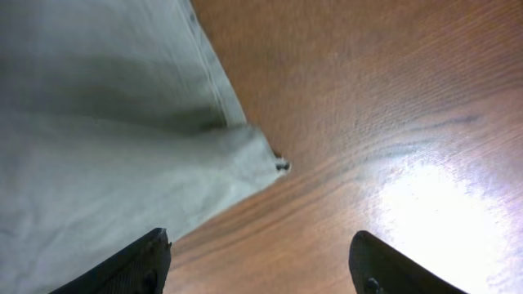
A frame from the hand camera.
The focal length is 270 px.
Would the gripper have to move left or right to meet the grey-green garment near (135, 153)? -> left
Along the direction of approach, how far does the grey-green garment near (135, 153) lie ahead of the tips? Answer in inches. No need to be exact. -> 4
